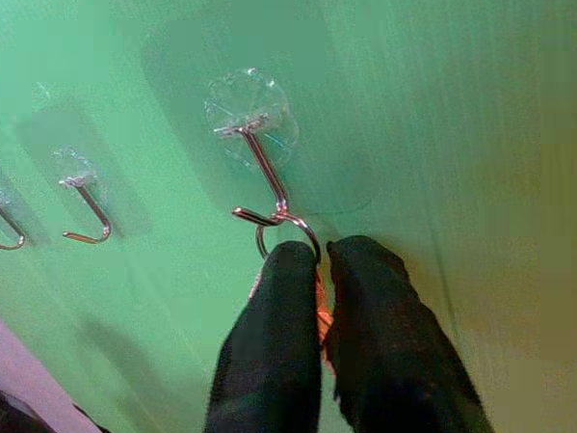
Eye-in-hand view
How much distance lies between pixel (x=144, y=243) and the hook @ (x=266, y=167), point to point? -> about 7.5 cm
What's the distance to pixel (x=532, y=214) from the camera position? -> about 7.9 cm
